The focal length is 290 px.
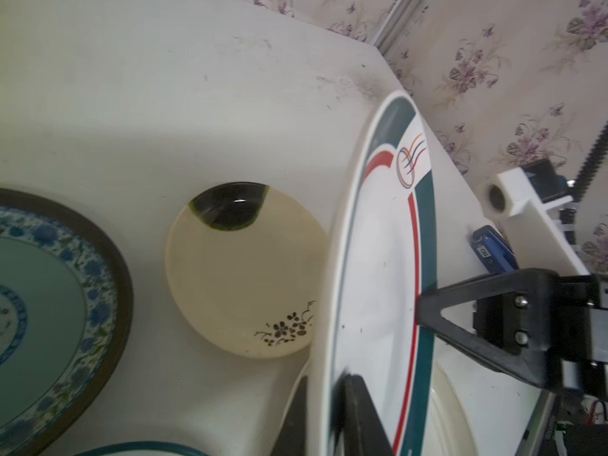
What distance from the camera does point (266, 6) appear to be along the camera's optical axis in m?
0.548

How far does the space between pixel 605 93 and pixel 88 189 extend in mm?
754

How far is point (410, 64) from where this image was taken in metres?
0.713

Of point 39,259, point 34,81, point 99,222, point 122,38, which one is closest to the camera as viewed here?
point 39,259

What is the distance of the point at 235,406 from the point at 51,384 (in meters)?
0.104

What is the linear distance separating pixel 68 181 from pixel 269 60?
0.311 meters

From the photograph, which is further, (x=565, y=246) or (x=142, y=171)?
(x=142, y=171)

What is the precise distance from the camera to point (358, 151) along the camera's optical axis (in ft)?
0.269

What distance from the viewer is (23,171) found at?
0.222 meters

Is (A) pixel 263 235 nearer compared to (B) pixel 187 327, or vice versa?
(B) pixel 187 327

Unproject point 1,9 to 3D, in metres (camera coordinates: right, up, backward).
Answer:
(-0.258, 0.176, -0.275)

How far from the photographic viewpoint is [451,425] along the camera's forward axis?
10.40 inches

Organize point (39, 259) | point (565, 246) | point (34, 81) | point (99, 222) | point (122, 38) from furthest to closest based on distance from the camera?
point (122, 38) → point (34, 81) → point (99, 222) → point (39, 259) → point (565, 246)

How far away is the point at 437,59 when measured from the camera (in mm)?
662

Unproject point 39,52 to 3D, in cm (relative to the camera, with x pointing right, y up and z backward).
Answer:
(-22.5, 14.1, -27.2)

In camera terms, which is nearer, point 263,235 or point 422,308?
point 422,308

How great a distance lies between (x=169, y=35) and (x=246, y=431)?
0.398 meters

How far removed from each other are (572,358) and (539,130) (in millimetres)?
566

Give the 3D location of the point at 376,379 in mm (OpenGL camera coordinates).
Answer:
(34, -65, -131)

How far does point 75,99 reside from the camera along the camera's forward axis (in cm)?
26.6

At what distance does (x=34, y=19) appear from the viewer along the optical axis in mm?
286

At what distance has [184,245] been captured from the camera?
23.7cm

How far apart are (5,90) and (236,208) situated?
18.7cm
